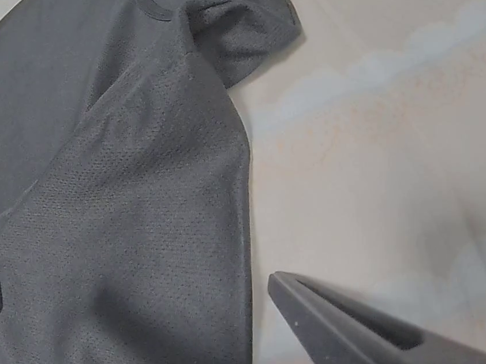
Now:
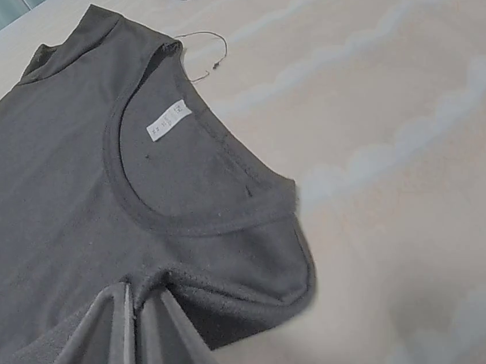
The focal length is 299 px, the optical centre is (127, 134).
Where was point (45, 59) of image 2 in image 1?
out of view
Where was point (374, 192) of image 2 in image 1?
out of view
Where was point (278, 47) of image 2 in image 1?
out of view
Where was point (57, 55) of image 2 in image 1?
out of view
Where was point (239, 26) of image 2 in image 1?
out of view
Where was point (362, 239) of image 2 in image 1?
out of view
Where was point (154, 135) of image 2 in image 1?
out of view
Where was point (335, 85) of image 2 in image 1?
out of view
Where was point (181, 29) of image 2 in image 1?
out of view
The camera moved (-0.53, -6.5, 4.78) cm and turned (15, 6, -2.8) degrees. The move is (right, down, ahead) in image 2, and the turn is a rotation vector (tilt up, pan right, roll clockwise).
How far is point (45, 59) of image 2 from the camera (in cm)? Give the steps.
Same point in image 1: out of view, so can't triangulate
Estimated depth ≈ 41.5 cm
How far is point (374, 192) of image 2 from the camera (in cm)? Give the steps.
Same point in image 1: out of view, so can't triangulate
Estimated depth ≈ 10.0 cm
